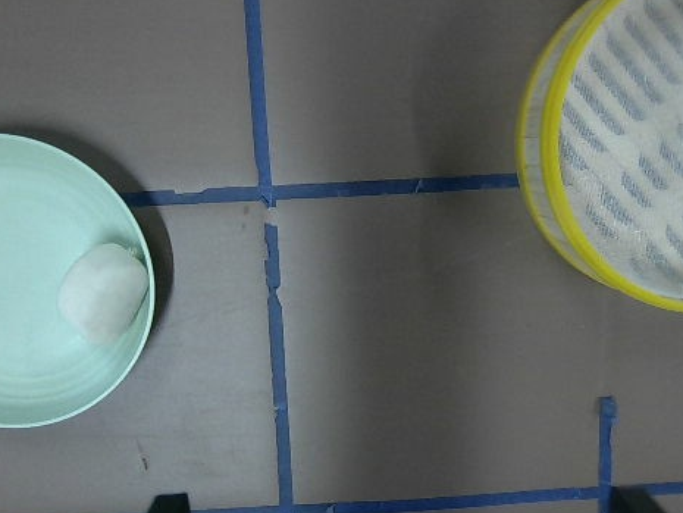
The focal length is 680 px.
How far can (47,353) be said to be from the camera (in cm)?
48.6

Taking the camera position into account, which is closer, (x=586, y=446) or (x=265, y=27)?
(x=265, y=27)

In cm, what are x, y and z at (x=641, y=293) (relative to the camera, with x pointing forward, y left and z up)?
(42.9, -18.9, -2.3)

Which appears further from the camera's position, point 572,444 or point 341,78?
point 572,444

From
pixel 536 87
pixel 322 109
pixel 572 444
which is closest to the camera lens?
pixel 536 87

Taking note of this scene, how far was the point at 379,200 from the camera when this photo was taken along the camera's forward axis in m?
0.477

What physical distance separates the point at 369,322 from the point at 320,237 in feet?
0.233

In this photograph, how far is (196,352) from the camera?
1.616 ft

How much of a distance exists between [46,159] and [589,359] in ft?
1.327

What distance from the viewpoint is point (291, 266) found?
1.588ft

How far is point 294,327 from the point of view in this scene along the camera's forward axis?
0.491m

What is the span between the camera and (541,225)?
0.467m

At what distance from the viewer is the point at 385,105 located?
1.531 ft

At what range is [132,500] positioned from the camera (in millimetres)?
509

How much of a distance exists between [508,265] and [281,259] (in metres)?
0.162

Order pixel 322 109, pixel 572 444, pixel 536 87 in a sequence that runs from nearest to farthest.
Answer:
pixel 536 87, pixel 322 109, pixel 572 444

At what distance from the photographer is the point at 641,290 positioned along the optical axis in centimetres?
43.1

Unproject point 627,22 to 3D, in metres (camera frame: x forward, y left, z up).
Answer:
(0.432, -0.181, 0.148)

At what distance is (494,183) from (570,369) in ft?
0.490

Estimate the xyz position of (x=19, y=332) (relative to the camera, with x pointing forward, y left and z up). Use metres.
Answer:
(0.484, 0.229, -0.054)

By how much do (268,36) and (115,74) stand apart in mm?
106

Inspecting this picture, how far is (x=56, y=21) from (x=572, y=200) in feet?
1.185

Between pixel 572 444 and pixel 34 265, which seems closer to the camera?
pixel 34 265
